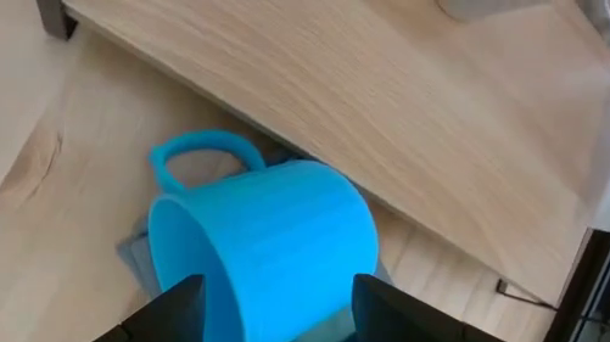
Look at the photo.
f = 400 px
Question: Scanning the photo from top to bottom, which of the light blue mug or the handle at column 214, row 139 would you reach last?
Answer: the light blue mug

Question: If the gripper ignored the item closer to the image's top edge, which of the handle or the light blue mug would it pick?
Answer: the light blue mug

